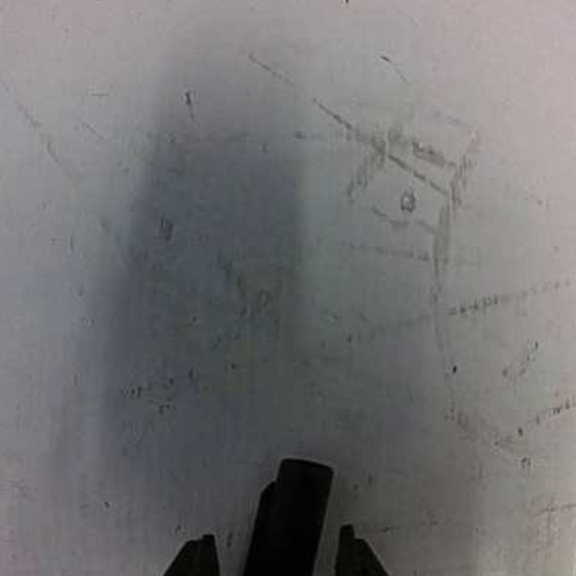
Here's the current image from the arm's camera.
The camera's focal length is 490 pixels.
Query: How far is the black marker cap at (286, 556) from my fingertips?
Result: It's 0.1 centimetres.
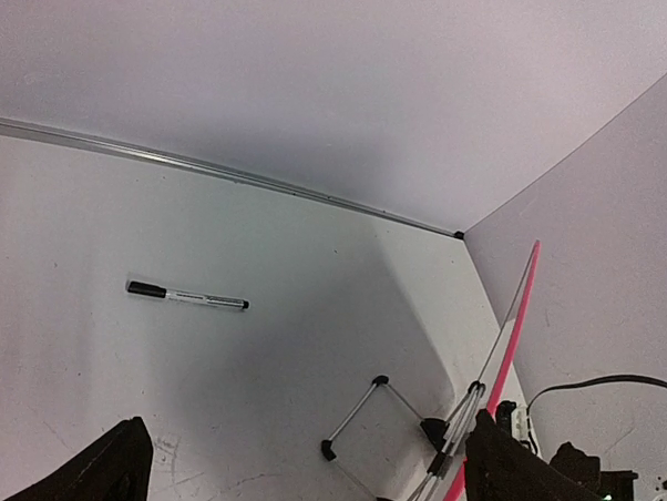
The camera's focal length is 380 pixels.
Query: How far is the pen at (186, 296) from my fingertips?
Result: It's 34.2 centimetres.
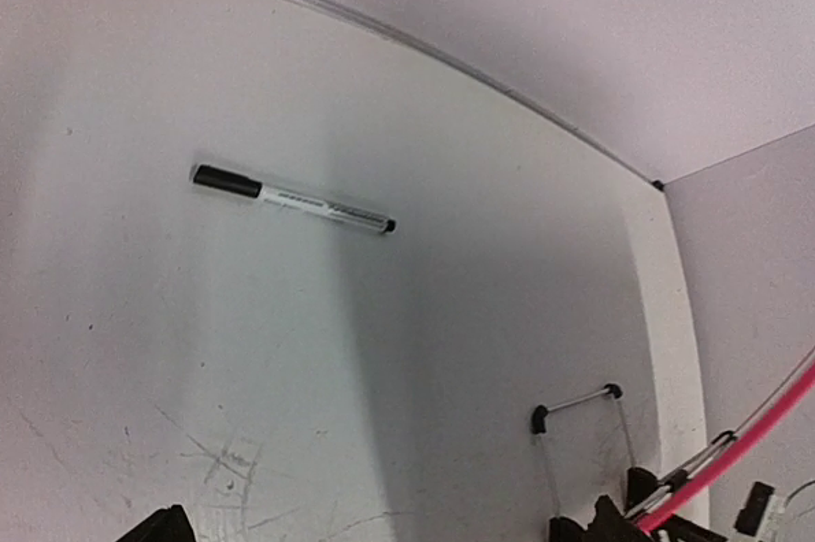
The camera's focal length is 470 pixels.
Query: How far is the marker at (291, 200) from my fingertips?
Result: It's 23.8 centimetres.
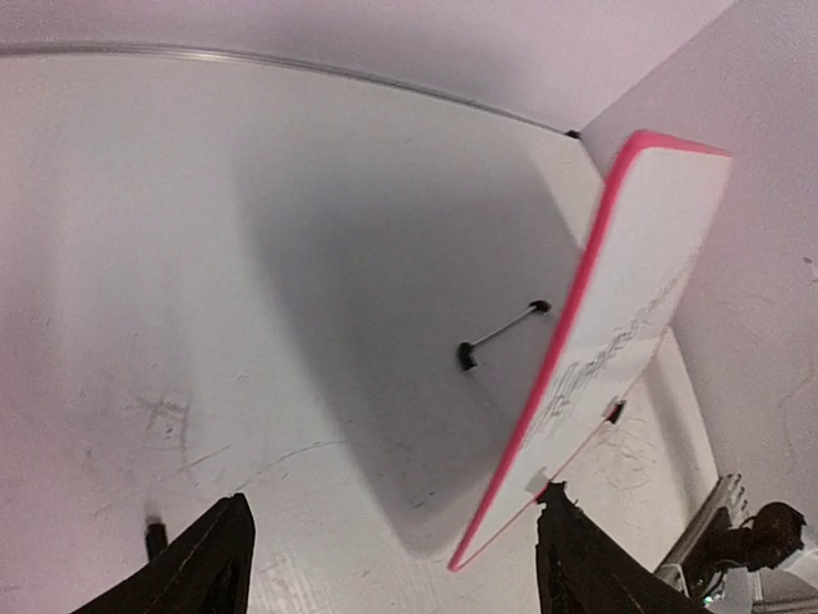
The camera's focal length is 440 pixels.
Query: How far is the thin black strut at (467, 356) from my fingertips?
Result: It's 30.7 centimetres.
